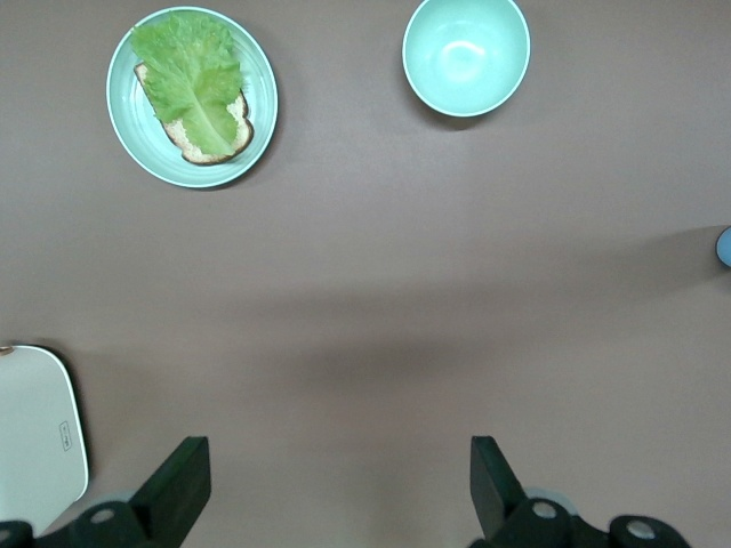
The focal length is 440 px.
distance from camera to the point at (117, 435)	61.9 cm
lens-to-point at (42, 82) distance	53.5 cm
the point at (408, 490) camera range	62.6 cm
